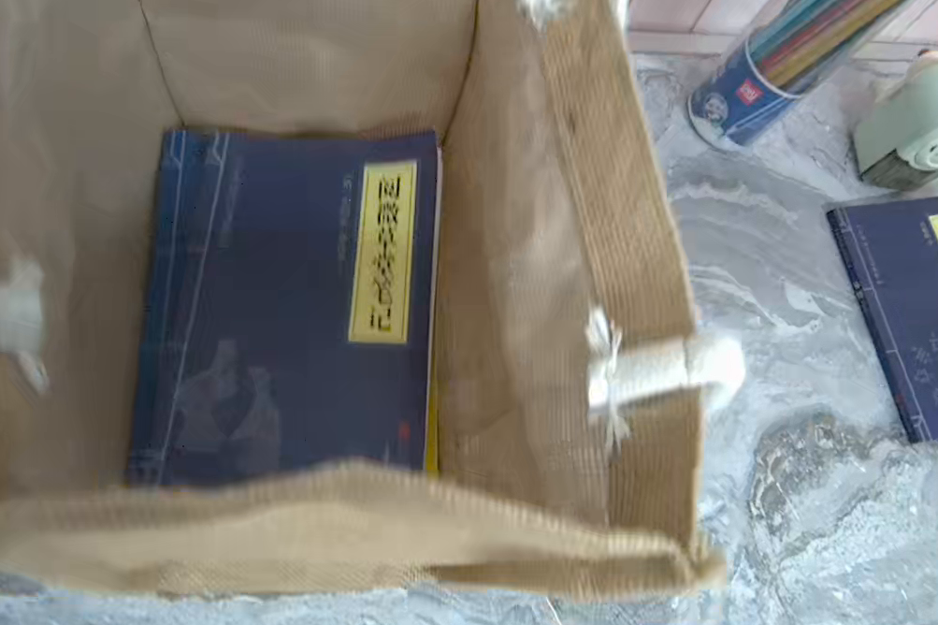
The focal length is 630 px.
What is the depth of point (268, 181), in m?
0.35
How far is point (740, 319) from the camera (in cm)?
46.3
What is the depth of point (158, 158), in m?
0.34
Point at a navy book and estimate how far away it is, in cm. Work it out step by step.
Position in the image: (284, 349)
Edges: (147, 302), (431, 317)
Apparent span = √((431 − 147)² + (317 − 302)²) = 284 px
Actual span ≈ 14.3 cm
Depth = focal length × actual span ÷ apparent span = 630 × 14.3 ÷ 284 = 31.7 cm
